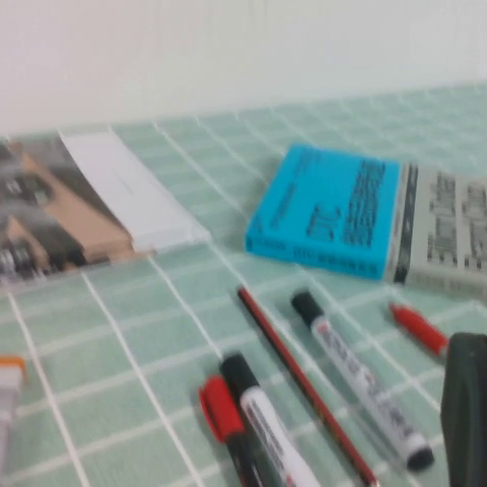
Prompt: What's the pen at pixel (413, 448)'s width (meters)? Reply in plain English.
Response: 0.015 metres wide.

